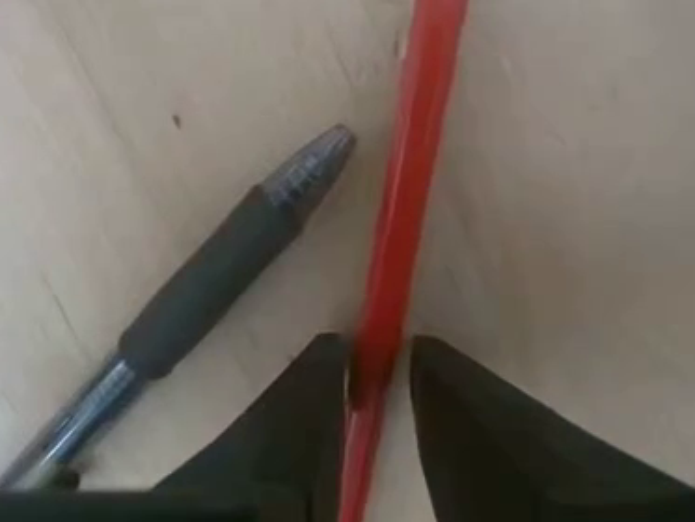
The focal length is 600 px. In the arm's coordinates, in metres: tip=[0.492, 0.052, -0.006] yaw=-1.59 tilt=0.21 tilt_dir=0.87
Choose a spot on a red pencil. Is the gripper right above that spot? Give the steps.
Red pencil: pixel (414, 142)
Where the gripper would land: (375, 371)
Offset right in the image ≈ 0.006 m
Offset up in the image ≈ 0.040 m
Image right, in the arm's axes = (cos(yaw), sin(yaw)) = (cos(-1.59), sin(-1.59)) = (-0.019, -1.000)
Image up, in the arm's axes = (-sin(yaw), cos(yaw)) = (1.000, -0.019)
Move = offset right × image right + offset up × image up = 0.006 × (-0.019, -1.000) + 0.040 × (1.000, -0.019) = (0.040, -0.007) m
New position = tip + move = (0.492, 0.052) + (0.040, -0.007) = (0.532, 0.045) m
Length of the move = √(0.040² + (-0.007)²) = 0.041 m
Lined up (within 0.02 m)? 0.041 ≥ 0.02, so no
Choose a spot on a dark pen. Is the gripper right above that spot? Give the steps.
Dark pen: pixel (198, 291)
Where the gripper would land: (375, 371)
Offset right in the image ≈ -0.031 m
Offset up in the image ≈ 0.013 m
Image right, in the arm's axes = (cos(yaw), sin(yaw)) = (cos(-1.59), sin(-1.59)) = (-0.019, -1.000)
Image up, in the arm's axes = (-sin(yaw), cos(yaw)) = (1.000, -0.019)
Move = offset right × image right + offset up × image up = -0.031 × (-0.019, -1.000) + 0.013 × (1.000, -0.019) = (0.014, 0.031) m
New position = tip + move = (0.492, 0.052) + (0.014, 0.031) = (0.506, 0.083) m
Length of the move = √(0.014² + 0.031²) = 0.034 m
Lined up (within 0.02 m)? 0.034 ≥ 0.02, so no
